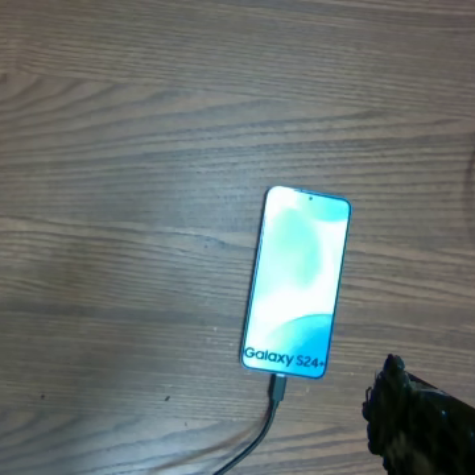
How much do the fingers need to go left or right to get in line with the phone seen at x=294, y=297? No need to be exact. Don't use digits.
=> Right ten centimetres.
